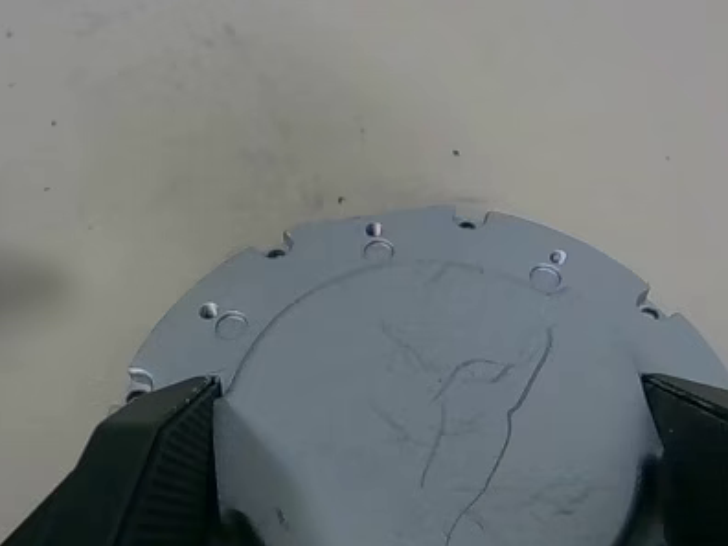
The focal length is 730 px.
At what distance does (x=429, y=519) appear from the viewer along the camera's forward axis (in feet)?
0.277

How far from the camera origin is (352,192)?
0.169 meters

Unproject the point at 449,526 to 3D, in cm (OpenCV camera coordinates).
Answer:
(1.0, 3.0, 8.4)

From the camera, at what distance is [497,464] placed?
0.291 ft

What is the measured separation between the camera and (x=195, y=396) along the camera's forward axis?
0.089 meters

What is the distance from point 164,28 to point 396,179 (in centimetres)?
8.4

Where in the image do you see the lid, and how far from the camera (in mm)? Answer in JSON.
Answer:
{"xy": [436, 429], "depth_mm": 92}

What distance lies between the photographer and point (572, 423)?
3.64 inches

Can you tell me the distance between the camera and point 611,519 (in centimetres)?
8.5

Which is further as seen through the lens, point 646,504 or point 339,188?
point 339,188

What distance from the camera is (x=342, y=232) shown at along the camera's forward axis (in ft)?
0.378

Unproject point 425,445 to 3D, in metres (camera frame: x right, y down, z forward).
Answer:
(0.008, 0.022, 0.090)

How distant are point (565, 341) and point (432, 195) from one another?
75mm

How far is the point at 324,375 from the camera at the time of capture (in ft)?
0.318

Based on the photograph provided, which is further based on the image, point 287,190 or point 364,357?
point 287,190

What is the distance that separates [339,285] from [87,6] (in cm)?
15.0

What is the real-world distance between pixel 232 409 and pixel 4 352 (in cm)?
7.0

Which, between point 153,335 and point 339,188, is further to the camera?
point 339,188
